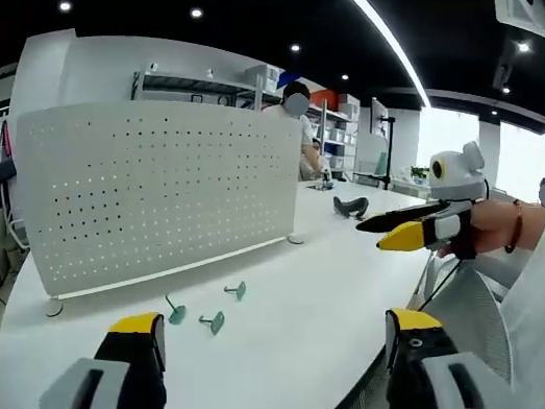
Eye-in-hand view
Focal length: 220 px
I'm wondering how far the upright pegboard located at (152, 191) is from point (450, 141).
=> ~5.861 meters
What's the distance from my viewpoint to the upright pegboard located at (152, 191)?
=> 0.390 meters.
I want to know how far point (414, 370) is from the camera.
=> It's about 0.042 meters away.
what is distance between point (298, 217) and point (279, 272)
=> About 0.442 meters, straight-line.
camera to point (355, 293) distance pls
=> It's about 0.423 meters away.
